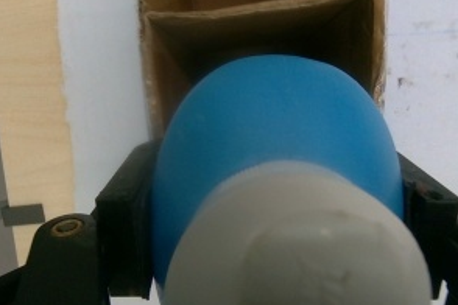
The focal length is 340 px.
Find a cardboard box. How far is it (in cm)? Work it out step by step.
Pixel: (262, 5)
Endpoints: (140, 45), (381, 27)
Size in pixels = sqrt((381 - 140)^2 + (45 - 27)^2) = 242 px
Actual size: about 9.9 cm
Distance from the camera = focal length * actual size / size in pixels = 340 * 9.9 / 242 = 13.9 cm
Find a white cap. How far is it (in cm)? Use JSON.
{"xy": [299, 255], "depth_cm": 4.9}
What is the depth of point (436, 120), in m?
0.299
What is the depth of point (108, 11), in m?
0.307
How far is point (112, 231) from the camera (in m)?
0.070
